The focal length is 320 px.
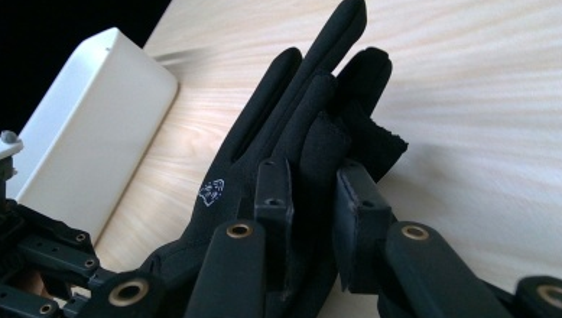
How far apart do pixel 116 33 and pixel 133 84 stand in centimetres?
5.6

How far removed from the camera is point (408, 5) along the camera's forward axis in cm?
23.2

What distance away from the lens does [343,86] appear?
0.116 metres

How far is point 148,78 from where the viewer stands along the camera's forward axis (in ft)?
1.215

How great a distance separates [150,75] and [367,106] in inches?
12.92

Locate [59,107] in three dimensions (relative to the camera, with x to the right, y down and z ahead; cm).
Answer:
(-33.3, -7.7, 46.4)

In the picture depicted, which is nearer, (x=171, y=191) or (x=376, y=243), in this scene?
(x=376, y=243)

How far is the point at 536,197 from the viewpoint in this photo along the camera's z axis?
0.451ft

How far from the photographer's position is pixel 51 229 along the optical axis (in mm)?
196

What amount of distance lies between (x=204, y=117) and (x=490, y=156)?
26.8 centimetres

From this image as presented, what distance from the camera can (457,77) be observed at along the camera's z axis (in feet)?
0.605

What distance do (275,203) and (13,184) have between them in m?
0.521

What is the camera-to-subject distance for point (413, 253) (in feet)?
0.203

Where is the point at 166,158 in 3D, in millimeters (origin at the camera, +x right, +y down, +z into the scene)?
(-130, -1, 355)

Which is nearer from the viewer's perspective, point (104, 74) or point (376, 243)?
point (376, 243)

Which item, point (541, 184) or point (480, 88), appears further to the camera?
point (480, 88)

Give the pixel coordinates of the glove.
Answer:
(296,93)

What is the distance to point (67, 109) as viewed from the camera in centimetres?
47.0
